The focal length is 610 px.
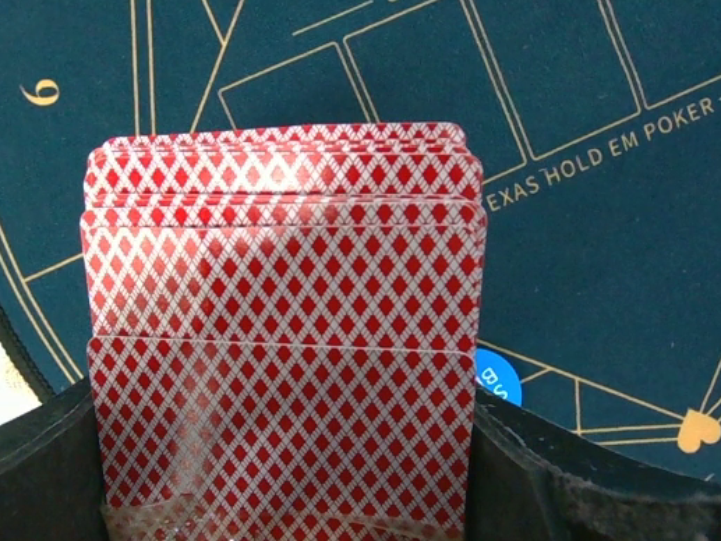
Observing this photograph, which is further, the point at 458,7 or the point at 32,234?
the point at 458,7

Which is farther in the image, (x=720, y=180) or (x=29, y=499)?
(x=720, y=180)

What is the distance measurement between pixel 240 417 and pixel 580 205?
256 mm

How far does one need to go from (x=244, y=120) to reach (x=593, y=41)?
0.567ft

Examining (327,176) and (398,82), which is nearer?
(327,176)

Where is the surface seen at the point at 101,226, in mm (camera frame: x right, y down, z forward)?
(-42, -7, 94)

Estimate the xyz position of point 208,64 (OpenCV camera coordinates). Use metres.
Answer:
(-0.070, -0.094, 0.271)

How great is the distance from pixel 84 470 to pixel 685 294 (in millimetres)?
314

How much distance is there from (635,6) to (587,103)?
5.2 cm

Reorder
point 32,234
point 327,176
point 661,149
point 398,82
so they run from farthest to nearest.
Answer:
point 661,149, point 398,82, point 32,234, point 327,176

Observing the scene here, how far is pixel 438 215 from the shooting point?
0.305ft

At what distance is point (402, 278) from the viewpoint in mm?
95

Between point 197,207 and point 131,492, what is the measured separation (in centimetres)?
5.1

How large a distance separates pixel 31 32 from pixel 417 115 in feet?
0.59

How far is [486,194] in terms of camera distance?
0.30 m

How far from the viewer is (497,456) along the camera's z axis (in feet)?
0.29

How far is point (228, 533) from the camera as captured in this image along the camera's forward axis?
0.10 meters

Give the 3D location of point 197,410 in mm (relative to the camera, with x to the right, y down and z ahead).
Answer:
(-27, 23, 97)

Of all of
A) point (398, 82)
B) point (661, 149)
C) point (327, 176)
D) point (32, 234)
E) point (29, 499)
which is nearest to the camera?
point (29, 499)

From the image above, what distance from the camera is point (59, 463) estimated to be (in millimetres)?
82

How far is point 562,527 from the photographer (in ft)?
0.22

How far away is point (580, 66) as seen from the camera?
30.9cm

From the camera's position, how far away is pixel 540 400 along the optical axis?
31.4cm
